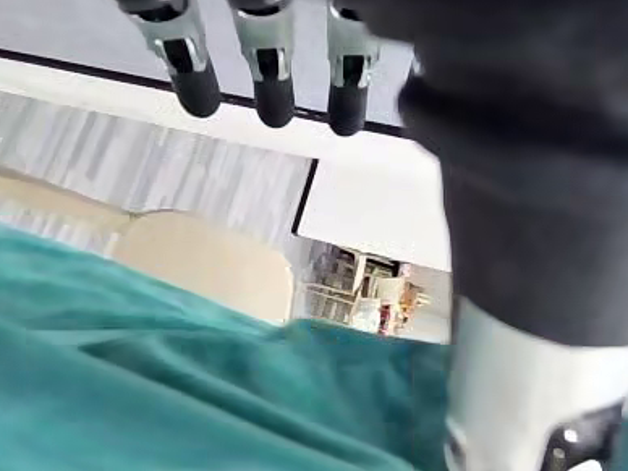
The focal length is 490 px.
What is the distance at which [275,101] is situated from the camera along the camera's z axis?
0.181 meters

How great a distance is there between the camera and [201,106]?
176 mm

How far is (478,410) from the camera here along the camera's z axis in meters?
0.071

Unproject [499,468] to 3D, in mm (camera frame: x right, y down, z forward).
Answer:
(27, 34, 73)

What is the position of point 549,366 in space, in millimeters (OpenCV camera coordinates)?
(30, 17, 63)

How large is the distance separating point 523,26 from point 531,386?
0.149ft

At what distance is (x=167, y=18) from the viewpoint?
136mm

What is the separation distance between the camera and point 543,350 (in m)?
0.062

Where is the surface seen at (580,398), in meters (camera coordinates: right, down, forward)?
(0.034, 0.021, 0.064)

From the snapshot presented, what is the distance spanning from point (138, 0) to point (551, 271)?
4.58 inches

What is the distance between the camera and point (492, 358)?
66 mm

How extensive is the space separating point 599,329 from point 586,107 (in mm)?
27

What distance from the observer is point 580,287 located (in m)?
0.056

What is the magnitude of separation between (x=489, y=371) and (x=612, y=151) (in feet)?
0.110

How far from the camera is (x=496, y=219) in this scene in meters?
0.058

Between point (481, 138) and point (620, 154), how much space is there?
0.54 inches

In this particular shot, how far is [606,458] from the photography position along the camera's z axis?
70 millimetres
